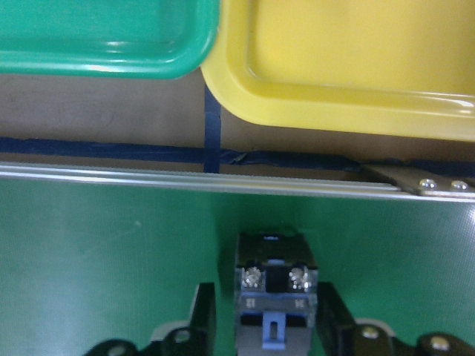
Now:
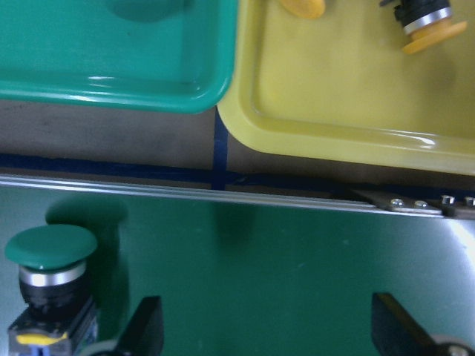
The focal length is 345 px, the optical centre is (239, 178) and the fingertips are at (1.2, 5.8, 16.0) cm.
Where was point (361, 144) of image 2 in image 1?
[382, 110]
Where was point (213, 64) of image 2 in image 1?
[193, 15]
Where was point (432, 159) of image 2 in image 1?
[472, 127]
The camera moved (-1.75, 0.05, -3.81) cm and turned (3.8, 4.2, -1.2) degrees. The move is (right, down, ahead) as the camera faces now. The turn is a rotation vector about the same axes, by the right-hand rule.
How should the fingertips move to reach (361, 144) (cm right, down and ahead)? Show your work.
Same point in image 1: (382, 110)
Lens distortion: small
With the camera's turn undone = (382, 110) rotated by (-3.8, -4.2, 1.2) degrees = (353, 138)
Disparity in x = 353 − 361 = -8 px, too small to triangulate
Depth by eye ≈ 22.5 cm
Right of the camera = (x − centre x) × depth / focal length = (361 − 239) × 22.5 / 345 = 8.0 cm
Down from the camera = (y − centre y) × depth / focal length = (144 − 178) × 22.5 / 345 = -2.2 cm
Offset = (right, down, depth) − fingertips = (8.0, -2.2, 22.5) − (1.2, 5.8, 16.0) = (6.8, -8.0, 6.5) cm
Is that point where the fingertips would close? no
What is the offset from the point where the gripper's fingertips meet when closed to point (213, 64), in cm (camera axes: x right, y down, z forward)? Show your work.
Same point in image 1: (193, 15)
Lens distortion: small
With the camera's turn undone = (193, 15) rotated by (-3.8, -4.2, 1.2) degrees = (172, 39)
Disparity in x = 172 − 213 = -41 px
Pixels from centre = 172 − 239 = -67 px
Depth = (focal length × move right − pixels from centre × move ahead) / disparity = (345 × (-1.75) − (-67) × (-3.81)) / (-41) = (-603.75 − 255.27) / (-41) = -859.02 / (-41) = 21.0 cm
Right of the camera = (x − centre x) × depth / focal length = (213 − 239) × 21.0 / 345 = -1.6 cm
Down from the camera = (y − centre y) × depth / focal length = (64 − 178) × 21.0 / 345 = -6.9 cm
Offset = (right, down, depth) − fingertips = (-1.6, -6.9, 21.0) − (1.2, 5.8, 16.0) = (-2.8, -12.7, 5.0) cm
Is that point where the fingertips would close? no
